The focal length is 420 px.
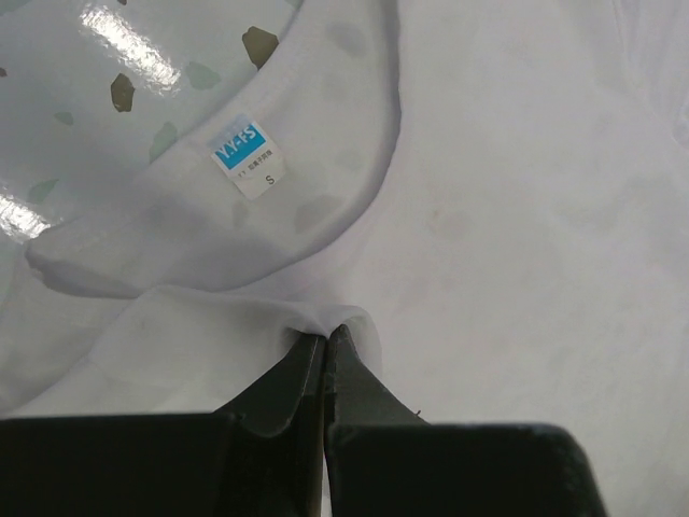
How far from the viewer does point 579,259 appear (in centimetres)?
27.7

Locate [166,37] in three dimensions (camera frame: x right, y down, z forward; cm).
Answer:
(-7.3, -8.8, 16.3)

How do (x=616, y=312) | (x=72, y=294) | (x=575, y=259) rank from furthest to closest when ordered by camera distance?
1. (x=616, y=312)
2. (x=575, y=259)
3. (x=72, y=294)

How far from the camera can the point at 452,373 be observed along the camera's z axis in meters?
0.265

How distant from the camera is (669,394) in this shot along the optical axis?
1.189ft

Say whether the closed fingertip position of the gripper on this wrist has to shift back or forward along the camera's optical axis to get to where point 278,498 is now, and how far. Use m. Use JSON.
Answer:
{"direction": "back", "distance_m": 0.091}

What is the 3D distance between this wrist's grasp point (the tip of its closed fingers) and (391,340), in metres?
0.100

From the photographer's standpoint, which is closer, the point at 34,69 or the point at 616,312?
the point at 34,69

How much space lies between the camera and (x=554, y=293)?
0.912 ft

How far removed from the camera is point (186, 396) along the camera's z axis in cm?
19.8

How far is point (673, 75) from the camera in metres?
0.262

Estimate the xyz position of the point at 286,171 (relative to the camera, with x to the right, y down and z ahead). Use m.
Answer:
(-0.030, -0.042, 0.194)

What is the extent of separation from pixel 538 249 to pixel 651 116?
0.371 ft

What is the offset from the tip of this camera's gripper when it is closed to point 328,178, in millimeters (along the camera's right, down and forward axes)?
(-3, -65, 54)

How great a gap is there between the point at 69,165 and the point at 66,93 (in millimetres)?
27

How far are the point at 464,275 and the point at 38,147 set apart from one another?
21.3 cm

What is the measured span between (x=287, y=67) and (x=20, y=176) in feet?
0.374

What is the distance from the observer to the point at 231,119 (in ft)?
0.587

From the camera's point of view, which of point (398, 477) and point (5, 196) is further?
point (5, 196)

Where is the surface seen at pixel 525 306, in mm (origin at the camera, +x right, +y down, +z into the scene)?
(114, 29, 272)

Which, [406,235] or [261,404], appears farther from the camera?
[406,235]

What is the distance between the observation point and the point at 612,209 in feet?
0.904

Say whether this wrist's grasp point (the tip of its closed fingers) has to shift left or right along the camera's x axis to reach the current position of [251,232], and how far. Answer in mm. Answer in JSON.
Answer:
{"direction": "left", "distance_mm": 39}

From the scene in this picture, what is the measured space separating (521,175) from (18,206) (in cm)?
24.3

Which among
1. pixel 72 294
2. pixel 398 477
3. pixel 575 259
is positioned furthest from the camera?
pixel 575 259

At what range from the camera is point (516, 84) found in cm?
22.4

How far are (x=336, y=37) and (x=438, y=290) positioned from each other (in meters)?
0.142
